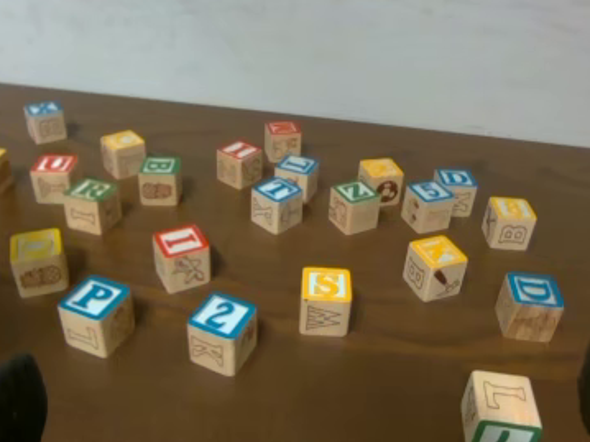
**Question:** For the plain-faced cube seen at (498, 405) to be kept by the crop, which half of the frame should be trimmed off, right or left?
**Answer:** left

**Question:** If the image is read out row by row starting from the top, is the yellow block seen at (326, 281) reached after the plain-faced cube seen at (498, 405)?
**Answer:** no

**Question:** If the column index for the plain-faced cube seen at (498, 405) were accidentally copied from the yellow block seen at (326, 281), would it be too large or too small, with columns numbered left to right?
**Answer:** too small

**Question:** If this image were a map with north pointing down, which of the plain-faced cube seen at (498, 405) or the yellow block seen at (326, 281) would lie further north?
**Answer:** the plain-faced cube

